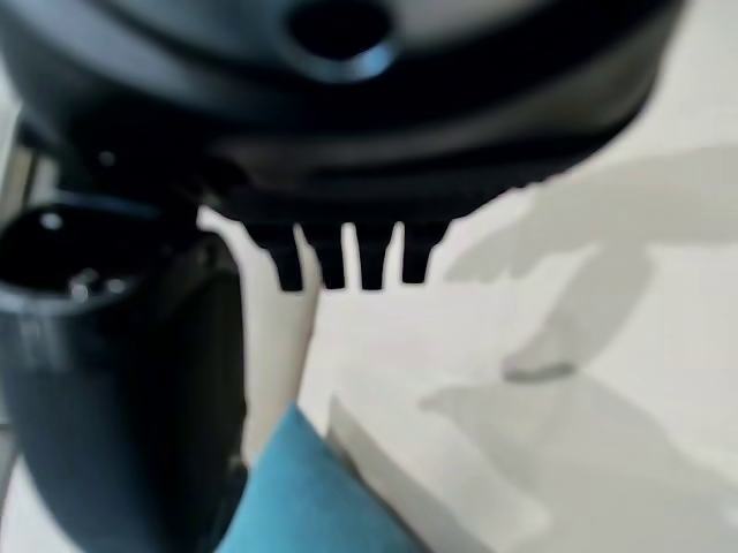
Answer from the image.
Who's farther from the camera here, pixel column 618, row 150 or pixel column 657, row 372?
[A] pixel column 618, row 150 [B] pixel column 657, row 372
[A] pixel column 618, row 150
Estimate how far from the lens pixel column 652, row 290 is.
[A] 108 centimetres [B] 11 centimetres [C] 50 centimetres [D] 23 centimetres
[D] 23 centimetres
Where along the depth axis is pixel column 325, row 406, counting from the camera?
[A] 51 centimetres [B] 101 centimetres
[A] 51 centimetres
